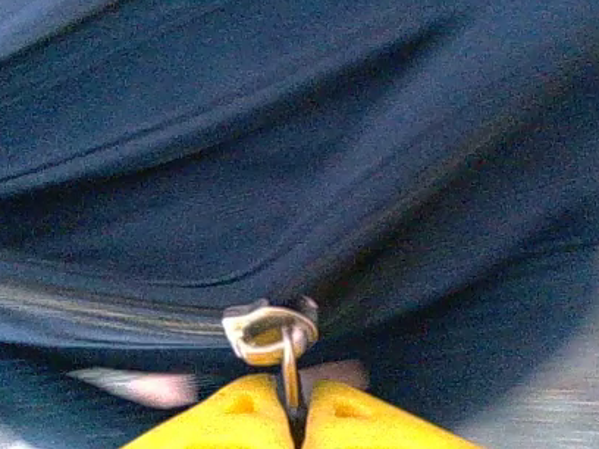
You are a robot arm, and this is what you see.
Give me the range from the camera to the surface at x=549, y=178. approx. 15.6 centimeters
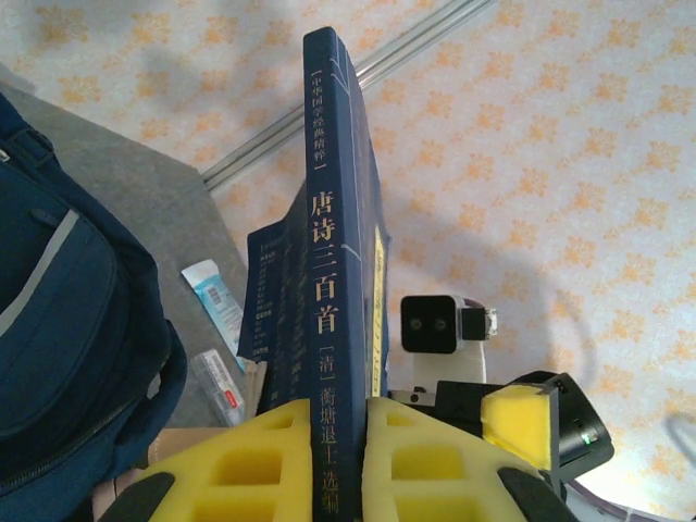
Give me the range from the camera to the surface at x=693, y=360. approx. 67.9 centimeters
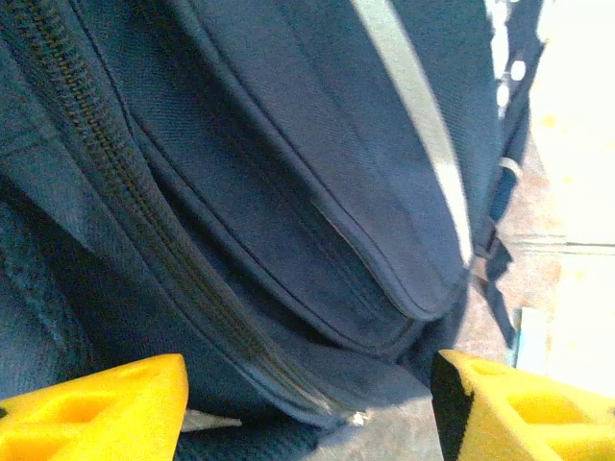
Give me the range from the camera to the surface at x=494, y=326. approx. 44.2 centimeters
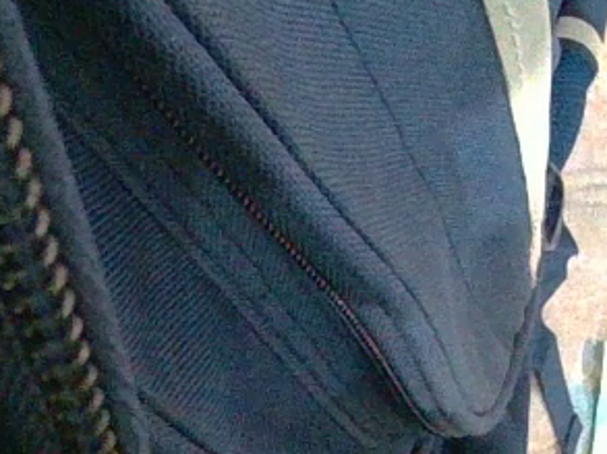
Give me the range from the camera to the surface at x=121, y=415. approx. 6.1 centimeters
